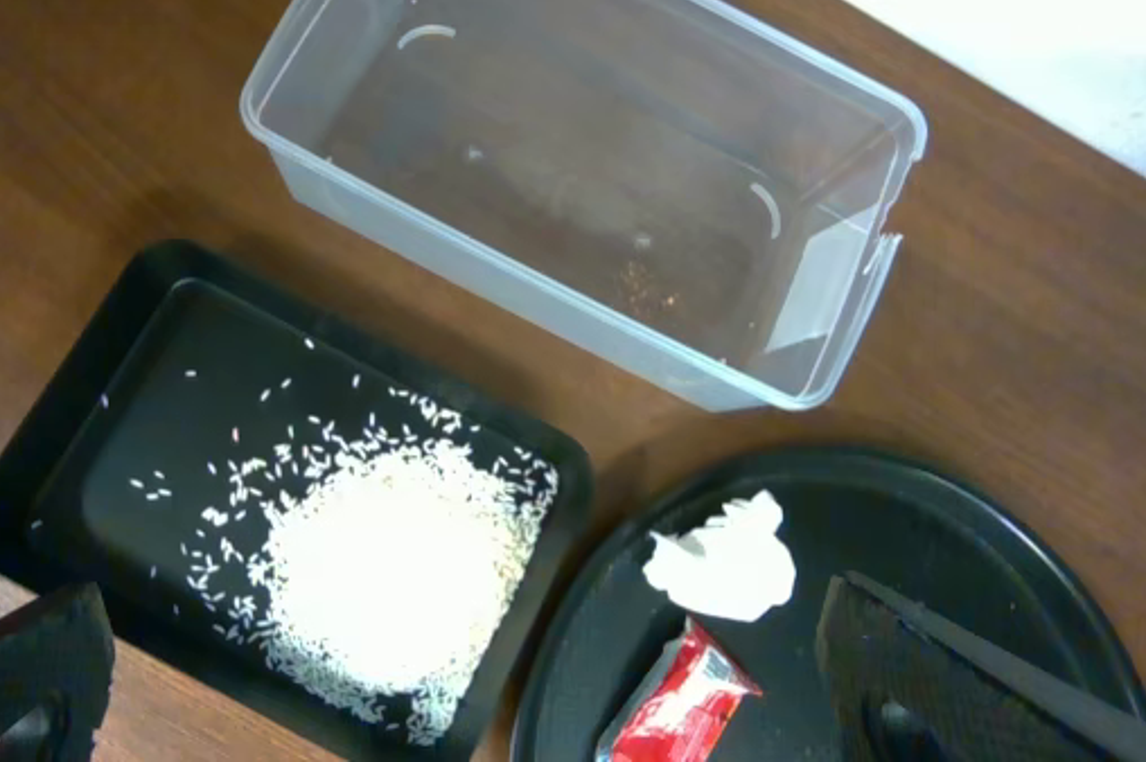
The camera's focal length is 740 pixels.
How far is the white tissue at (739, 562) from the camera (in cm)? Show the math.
True span: about 6.5 cm
Opposite edges: (666, 592), (783, 545)
Span in pixels = sqrt((783 - 666)^2 + (592 - 545)^2) = 126 px
Depth = focal length * true span / span in pixels = 740 * 6.5 / 126 = 38.2 cm
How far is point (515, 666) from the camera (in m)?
0.390
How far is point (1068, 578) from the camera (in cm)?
41.8
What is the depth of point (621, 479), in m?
0.425
